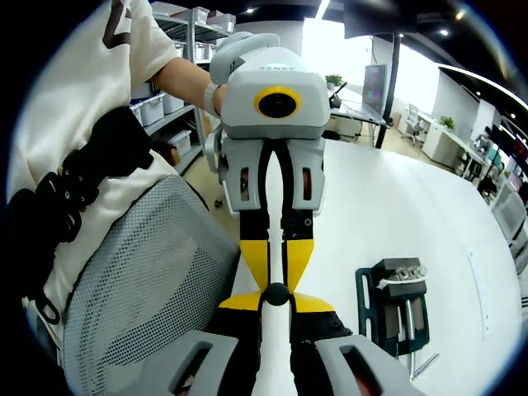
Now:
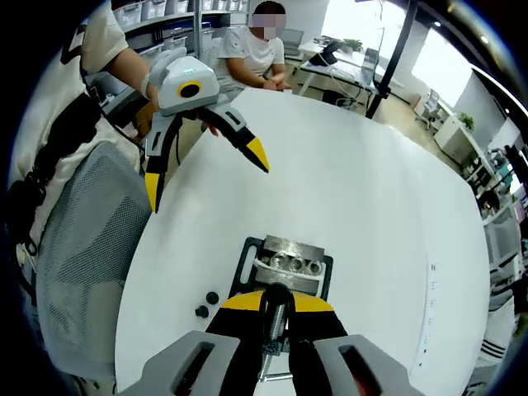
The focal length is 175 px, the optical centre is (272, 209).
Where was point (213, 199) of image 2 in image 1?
hidden
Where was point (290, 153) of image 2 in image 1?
[351, 192]
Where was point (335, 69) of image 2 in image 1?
[351, 110]
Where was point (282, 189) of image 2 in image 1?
[361, 223]
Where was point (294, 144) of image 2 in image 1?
[350, 184]
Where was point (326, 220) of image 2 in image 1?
[400, 240]
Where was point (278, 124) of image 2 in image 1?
[326, 167]
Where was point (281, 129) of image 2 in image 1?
[332, 172]
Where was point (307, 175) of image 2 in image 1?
[372, 208]
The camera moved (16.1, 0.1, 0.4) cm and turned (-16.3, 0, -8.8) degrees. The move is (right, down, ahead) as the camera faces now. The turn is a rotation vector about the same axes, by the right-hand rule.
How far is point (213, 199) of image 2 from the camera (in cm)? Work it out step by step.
Same point in image 1: hidden, so can't triangulate
Depth: about 28.9 cm
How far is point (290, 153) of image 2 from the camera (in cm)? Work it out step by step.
Same point in image 1: (351, 192)
Lens distortion: too large to triangulate
Depth: about 35.7 cm
